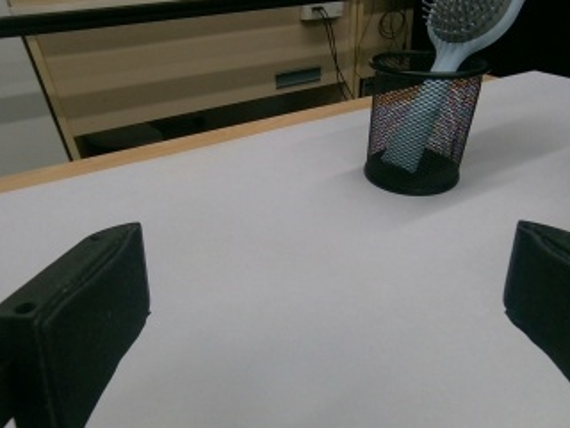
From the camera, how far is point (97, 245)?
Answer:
78 millimeters
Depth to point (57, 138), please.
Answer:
1251 millimeters
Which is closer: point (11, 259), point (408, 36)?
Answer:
point (11, 259)
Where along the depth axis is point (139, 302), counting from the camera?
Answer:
87 millimeters
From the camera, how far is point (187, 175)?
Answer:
368 millimeters
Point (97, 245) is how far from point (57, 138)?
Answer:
1390 millimeters
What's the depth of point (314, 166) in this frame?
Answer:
370 millimeters
